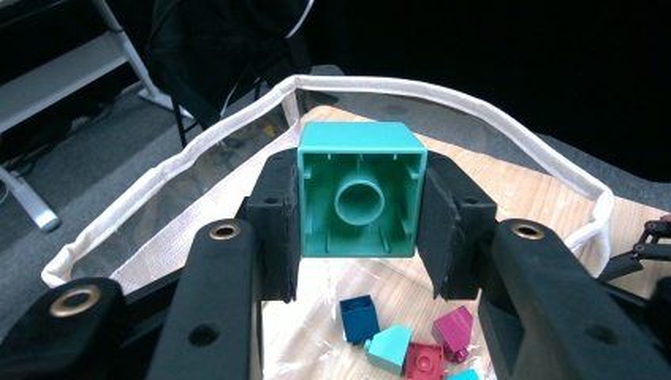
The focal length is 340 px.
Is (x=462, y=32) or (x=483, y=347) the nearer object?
(x=483, y=347)

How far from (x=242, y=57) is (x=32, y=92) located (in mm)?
1210

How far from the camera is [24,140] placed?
1.720 meters

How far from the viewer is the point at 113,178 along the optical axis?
5.095 feet

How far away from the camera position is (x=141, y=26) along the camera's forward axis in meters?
1.730

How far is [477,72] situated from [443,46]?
0.417 feet

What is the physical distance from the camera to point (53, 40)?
5.098 feet

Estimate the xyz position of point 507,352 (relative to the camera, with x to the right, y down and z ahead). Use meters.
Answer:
(0.034, 0.032, 0.068)

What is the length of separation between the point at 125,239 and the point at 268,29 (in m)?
0.934

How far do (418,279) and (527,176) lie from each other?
0.661 feet

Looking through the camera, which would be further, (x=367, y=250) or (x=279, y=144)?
(x=279, y=144)

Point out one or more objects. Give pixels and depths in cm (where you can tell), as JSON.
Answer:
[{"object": "teal brick", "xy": [361, 193], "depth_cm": 11.3}, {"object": "clear bag", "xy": [483, 111]}]

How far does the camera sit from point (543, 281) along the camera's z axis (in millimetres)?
61

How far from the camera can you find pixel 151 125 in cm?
178.0

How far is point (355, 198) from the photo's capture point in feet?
0.367

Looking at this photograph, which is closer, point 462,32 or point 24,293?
point 462,32

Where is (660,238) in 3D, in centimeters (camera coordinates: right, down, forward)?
(28.4, 4.2, 29.8)

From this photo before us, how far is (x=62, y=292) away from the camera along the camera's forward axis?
0.198 ft
